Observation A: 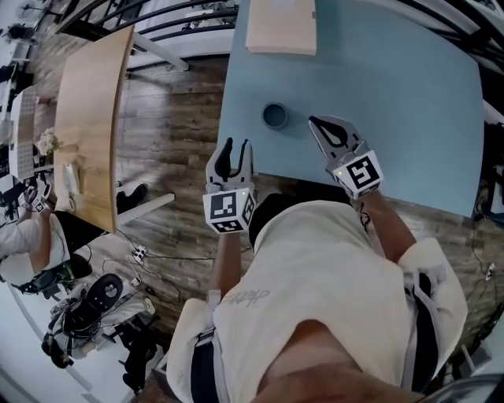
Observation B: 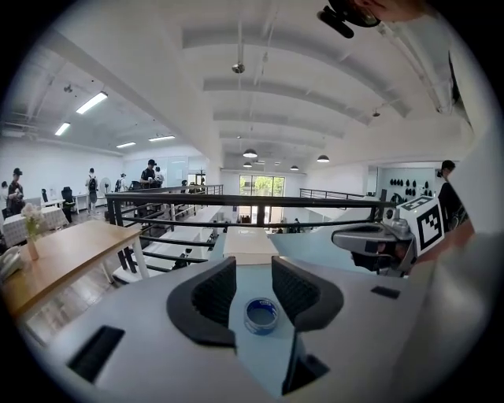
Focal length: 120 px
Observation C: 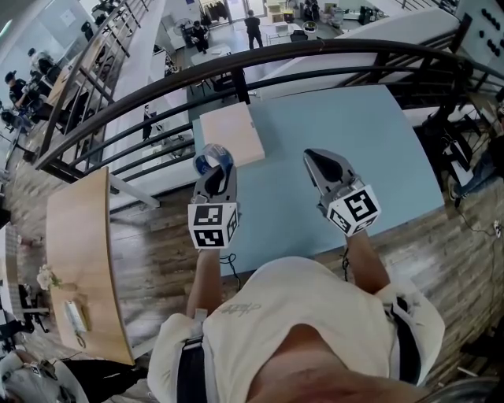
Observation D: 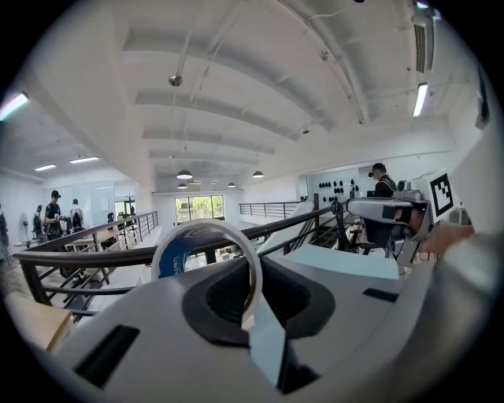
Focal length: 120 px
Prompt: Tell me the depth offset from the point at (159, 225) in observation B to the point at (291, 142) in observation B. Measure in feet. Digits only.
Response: 10.0

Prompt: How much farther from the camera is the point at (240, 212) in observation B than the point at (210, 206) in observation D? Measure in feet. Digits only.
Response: 3.8

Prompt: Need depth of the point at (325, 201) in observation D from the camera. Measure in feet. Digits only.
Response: 19.0

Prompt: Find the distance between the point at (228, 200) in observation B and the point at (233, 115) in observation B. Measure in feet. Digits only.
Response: 14.5

